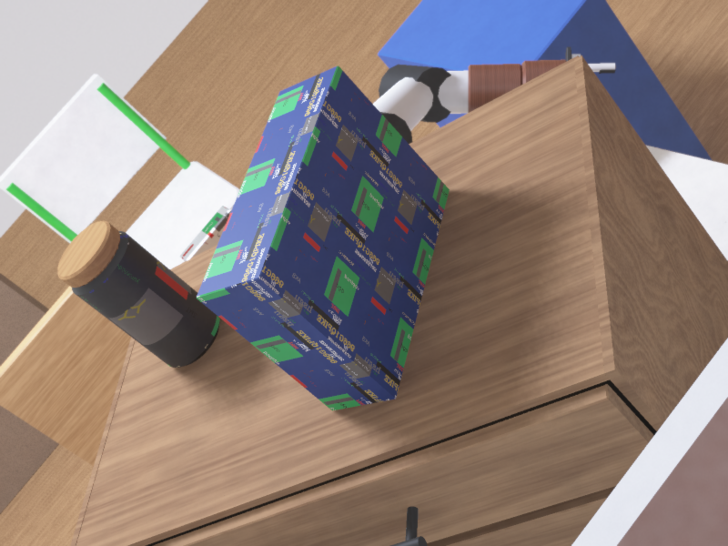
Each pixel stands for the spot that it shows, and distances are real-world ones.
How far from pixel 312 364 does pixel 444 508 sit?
0.137 meters

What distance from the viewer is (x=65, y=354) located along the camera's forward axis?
2502 millimetres

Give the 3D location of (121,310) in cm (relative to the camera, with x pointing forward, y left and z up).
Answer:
(90.6, 20.3, -3.2)

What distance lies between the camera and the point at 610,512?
49.9cm

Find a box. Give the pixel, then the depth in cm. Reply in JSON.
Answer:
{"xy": [329, 244], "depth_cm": 73.9}

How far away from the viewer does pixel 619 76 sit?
7.503ft

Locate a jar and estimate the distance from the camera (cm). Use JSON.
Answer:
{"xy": [138, 294], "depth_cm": 90.3}

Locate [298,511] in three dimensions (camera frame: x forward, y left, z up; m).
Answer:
(0.774, 0.047, -0.171)

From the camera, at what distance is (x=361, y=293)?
0.754 m

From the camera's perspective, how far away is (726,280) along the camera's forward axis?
3.239ft

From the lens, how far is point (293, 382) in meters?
0.847

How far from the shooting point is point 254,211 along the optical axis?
2.411ft

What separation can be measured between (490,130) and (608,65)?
661 millimetres

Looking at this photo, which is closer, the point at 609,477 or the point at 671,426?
the point at 671,426

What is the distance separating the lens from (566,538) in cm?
77.2

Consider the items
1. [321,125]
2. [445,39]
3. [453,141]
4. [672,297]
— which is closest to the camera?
[321,125]

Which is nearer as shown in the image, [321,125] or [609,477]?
[609,477]

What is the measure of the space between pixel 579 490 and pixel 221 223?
2158 millimetres

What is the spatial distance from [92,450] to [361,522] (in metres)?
1.951
